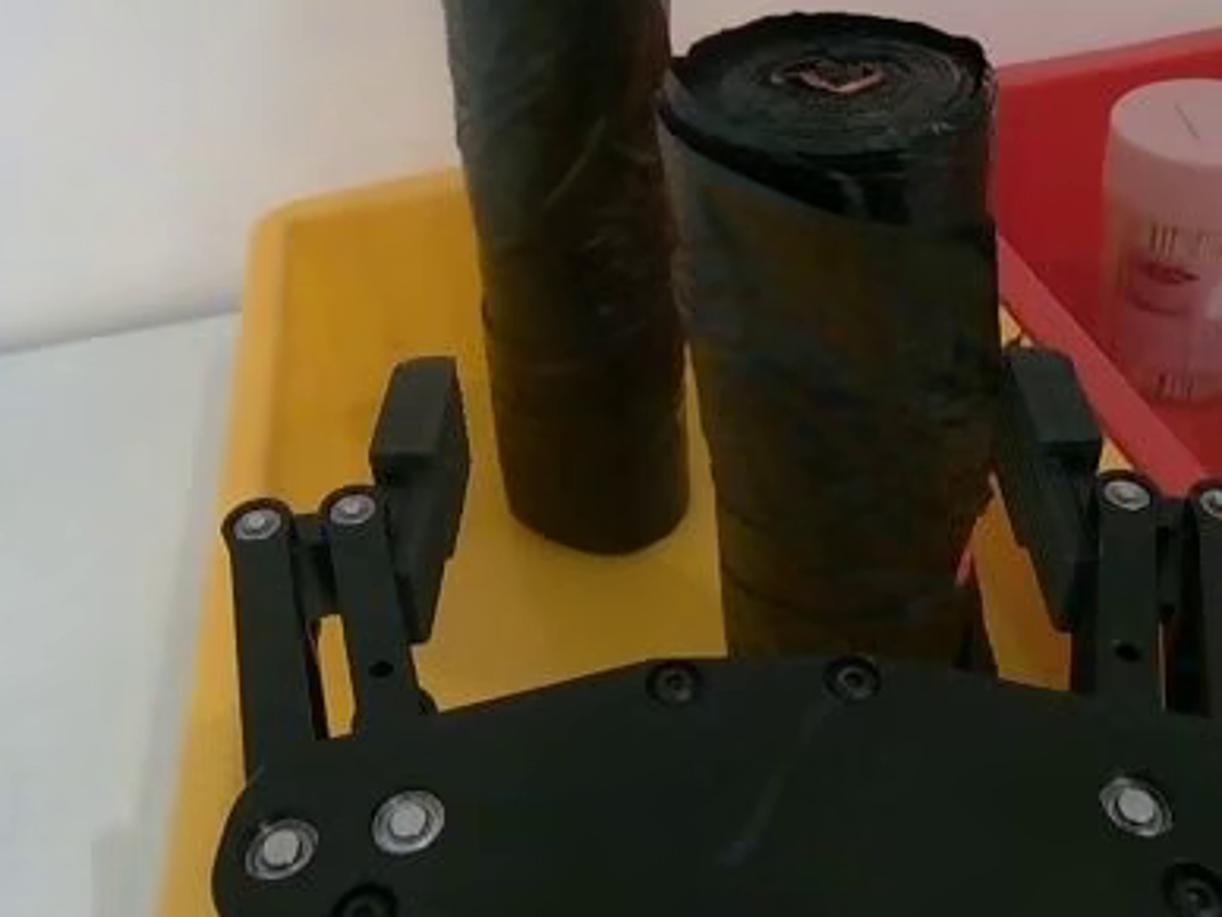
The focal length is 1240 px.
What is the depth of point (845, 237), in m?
0.167
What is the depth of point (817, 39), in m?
0.197
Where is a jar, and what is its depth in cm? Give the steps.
Pixel: (1204, 162)
Opposite edges: (1181, 397), (1212, 83)
Size in pixels = √((1212 - 1181)² + (397 - 83)²) = 316 px
Real size ≈ 9.5 cm
Depth = focal length × real size / size in pixels = 1240 × 9.5 / 316 = 37.3 cm
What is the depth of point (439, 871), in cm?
10.1
